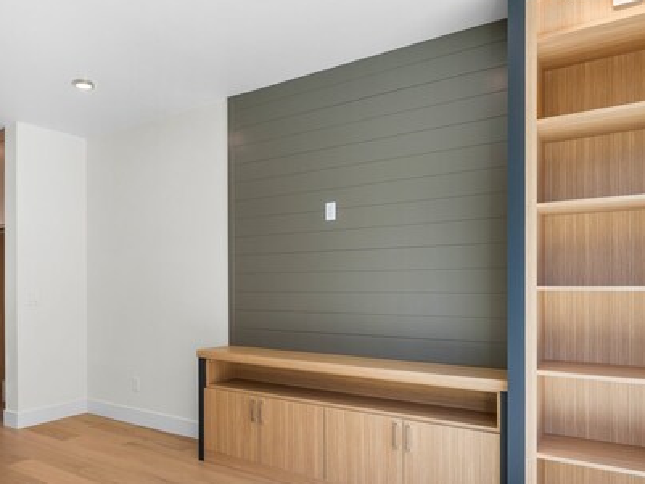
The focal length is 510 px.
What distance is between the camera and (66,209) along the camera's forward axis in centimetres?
467

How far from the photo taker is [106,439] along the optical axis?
382 centimetres

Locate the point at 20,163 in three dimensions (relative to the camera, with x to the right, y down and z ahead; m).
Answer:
(-2.65, -0.69, 4.28)

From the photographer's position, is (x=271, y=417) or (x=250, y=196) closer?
(x=271, y=417)

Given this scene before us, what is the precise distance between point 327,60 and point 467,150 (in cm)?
109

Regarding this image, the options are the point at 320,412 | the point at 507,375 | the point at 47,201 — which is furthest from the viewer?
the point at 47,201

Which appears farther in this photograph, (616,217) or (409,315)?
(409,315)

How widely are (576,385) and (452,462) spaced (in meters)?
0.73

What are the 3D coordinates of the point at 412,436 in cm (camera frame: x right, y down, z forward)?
(48, 106, 275)

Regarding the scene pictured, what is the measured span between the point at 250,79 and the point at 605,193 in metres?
2.33

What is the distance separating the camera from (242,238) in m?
3.87

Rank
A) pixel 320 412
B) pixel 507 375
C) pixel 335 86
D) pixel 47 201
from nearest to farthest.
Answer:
pixel 507 375 < pixel 320 412 < pixel 335 86 < pixel 47 201

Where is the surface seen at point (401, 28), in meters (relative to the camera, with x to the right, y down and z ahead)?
(0.43, -1.20, 3.07)

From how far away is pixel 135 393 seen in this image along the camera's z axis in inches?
170

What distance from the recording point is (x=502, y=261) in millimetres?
2941

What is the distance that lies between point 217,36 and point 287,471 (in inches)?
105

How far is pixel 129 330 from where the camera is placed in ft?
14.5

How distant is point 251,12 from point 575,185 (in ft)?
6.21

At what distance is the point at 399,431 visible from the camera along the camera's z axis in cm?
278

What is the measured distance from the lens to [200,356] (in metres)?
3.47

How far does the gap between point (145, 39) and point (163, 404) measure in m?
2.83

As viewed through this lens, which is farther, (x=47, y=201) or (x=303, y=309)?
(x=47, y=201)

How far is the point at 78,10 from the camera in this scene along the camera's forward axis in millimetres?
2672
